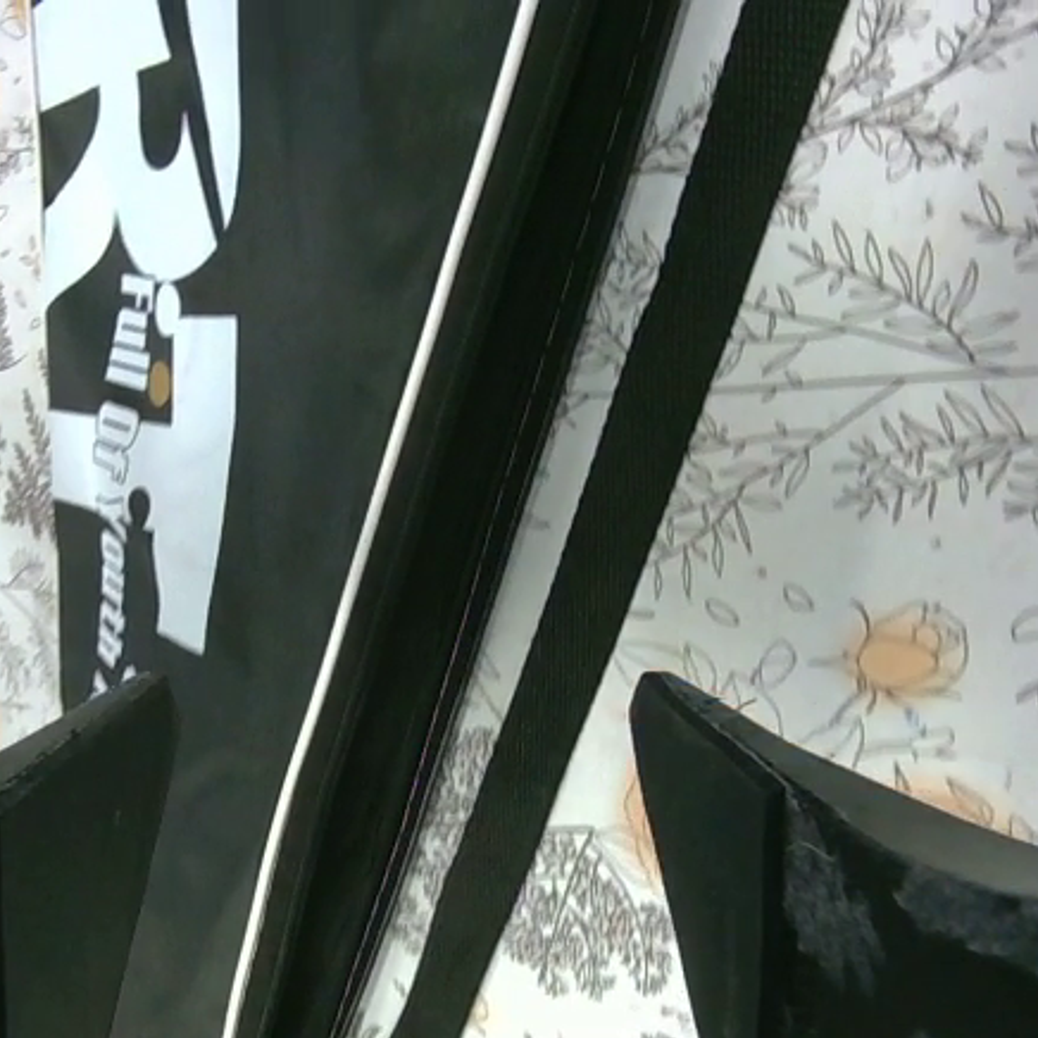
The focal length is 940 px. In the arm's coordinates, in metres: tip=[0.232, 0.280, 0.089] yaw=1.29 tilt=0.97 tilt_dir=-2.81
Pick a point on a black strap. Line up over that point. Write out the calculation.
Black strap: pixel (782, 46)
Where the gripper would land: (615, 633)
Offset right in the image ≈ 0.032 m
Offset up in the image ≈ 0.113 m
Image right, in the arm's axes = (cos(yaw), sin(yaw)) = (cos(1.29), sin(1.29)) = (0.277, 0.961)
Image up, in the arm's axes = (-sin(yaw), cos(yaw)) = (-0.961, 0.277)
Move = offset right × image right + offset up × image up = 0.032 × (0.277, 0.961) + 0.113 × (-0.961, 0.277) = (-0.100, 0.062) m
New position = tip + move = (0.232, 0.280) + (-0.100, 0.062) = (0.132, 0.342) m
Distance to move = √((-0.100)² + 0.062²) = 0.118 m
Lined up before moving (within 0.02 m)? 0.118 ≥ 0.02, so no
